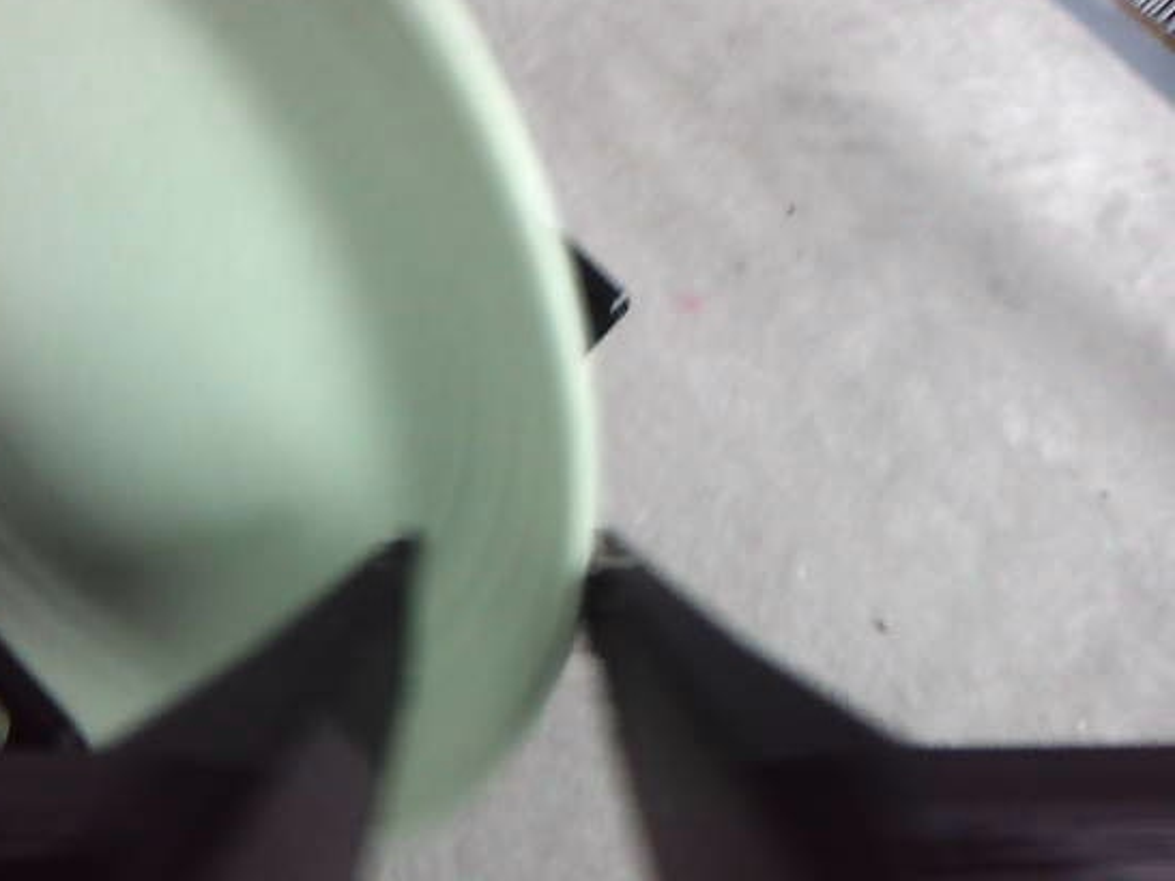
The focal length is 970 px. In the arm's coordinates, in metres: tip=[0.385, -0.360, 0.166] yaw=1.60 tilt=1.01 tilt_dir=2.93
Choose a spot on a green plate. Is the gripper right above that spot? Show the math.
Green plate: pixel (190, 289)
Spot straight below the gripper: (463, 650)
Offset right in the picture ≈ -0.046 m
Offset up in the picture ≈ 0.052 m
Picture right, in the arm's axes = (cos(yaw), sin(yaw)) = (cos(1.60), sin(1.60)) = (-0.029, 1.000)
Picture up, in the arm's axes = (-sin(yaw), cos(yaw)) = (-1.000, -0.029)
Move = offset right × picture right + offset up × picture up = -0.046 × (-0.029, 1.000) + 0.052 × (-1.000, -0.029) = (-0.051, -0.048) m
New position = tip + move = (0.385, -0.360) + (-0.051, -0.048) = (0.334, -0.408) m
Length of the move = √((-0.051)² + (-0.048)²) = 0.070 m
Lined up (within 0.02 m)? 0.070 ≥ 0.02, so no
